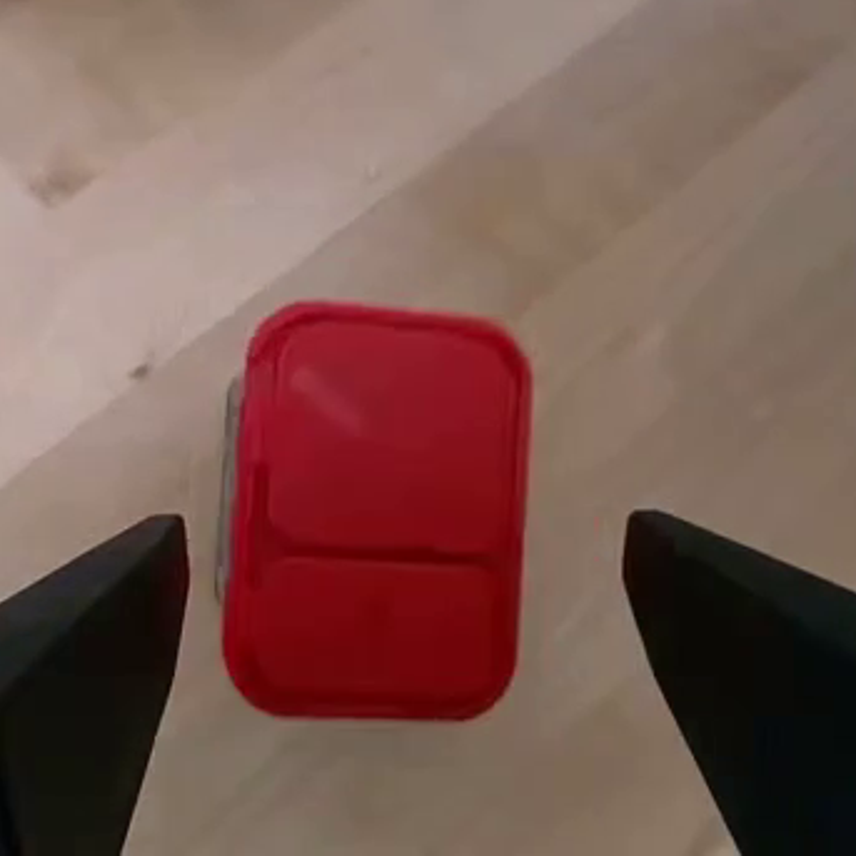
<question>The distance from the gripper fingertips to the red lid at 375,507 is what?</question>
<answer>0.7 inches</answer>
